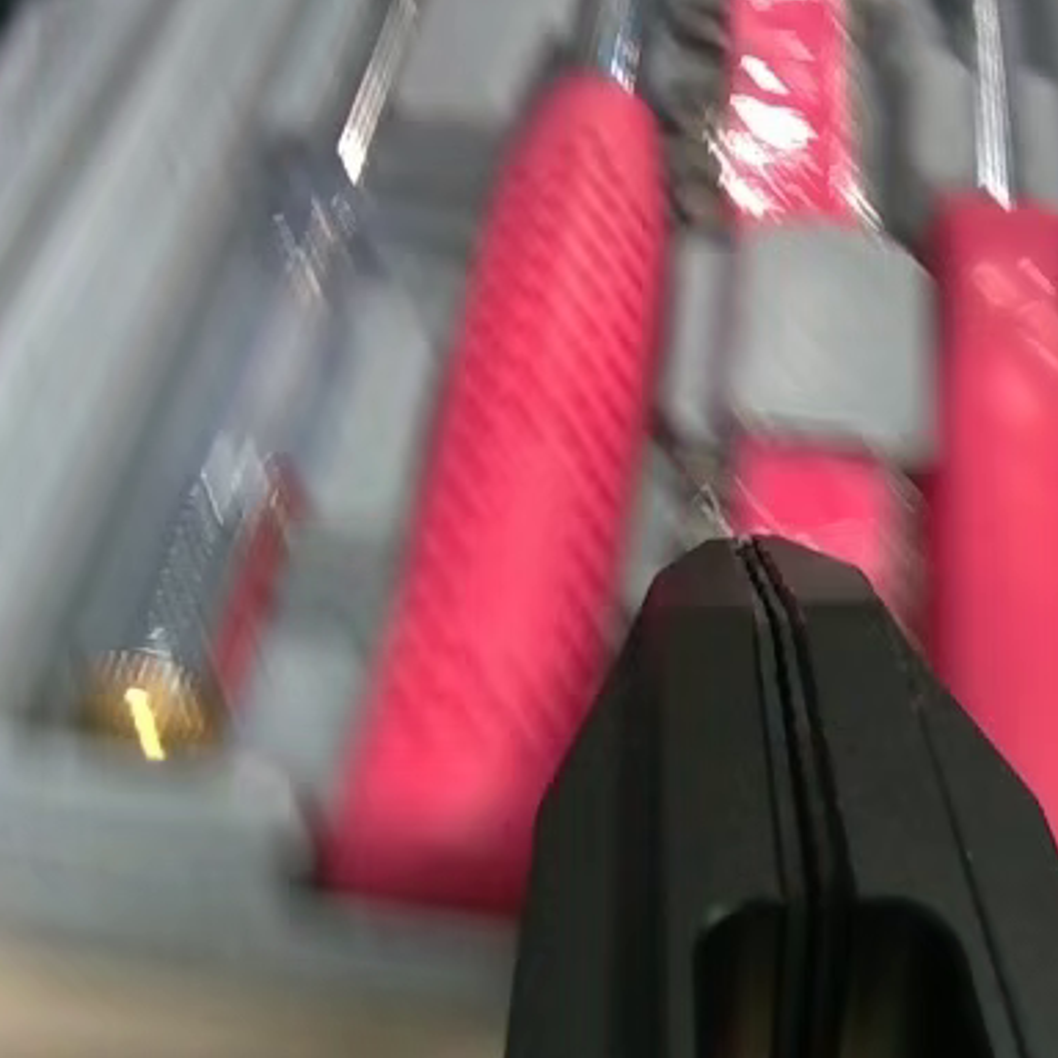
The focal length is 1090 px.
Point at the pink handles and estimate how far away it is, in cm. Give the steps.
Location: (535, 444)
Edge pixels: (449, 361), (649, 413)
Span in pixels = √((649 - 449)² + (413 - 361)²) = 207 px
Physical span ≈ 2.2 cm
Depth = focal length · physical span / span in pixels = 1090 · 2.2 / 207 = 11.6 cm
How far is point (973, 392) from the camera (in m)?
0.129
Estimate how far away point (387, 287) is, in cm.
12.6
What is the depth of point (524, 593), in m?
0.102
